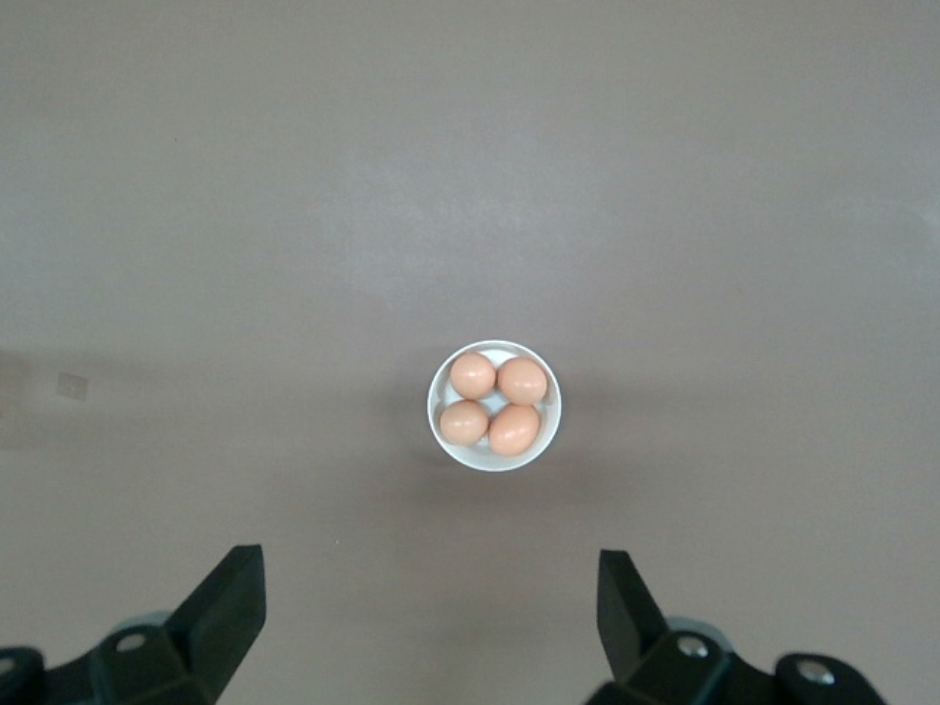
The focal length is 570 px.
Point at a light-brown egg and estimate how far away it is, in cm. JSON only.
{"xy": [472, 370], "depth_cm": 49.8}
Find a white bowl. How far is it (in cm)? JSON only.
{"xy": [478, 456], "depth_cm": 52.0}
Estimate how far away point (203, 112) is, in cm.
52.7
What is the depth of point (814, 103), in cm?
52.1
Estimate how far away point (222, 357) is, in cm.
55.1
